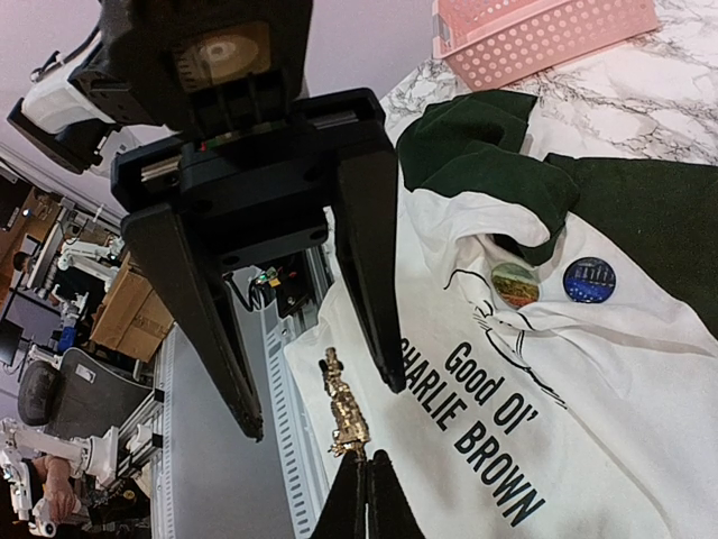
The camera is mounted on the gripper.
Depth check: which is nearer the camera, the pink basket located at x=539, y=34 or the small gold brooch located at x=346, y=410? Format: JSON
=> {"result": "small gold brooch"}
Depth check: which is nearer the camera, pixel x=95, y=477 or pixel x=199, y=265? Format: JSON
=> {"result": "pixel x=199, y=265"}
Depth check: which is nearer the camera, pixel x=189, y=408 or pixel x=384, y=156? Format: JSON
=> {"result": "pixel x=384, y=156"}
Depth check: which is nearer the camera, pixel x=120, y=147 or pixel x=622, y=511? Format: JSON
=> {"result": "pixel x=622, y=511"}
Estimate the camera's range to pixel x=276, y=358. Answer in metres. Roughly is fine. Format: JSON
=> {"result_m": 0.53}
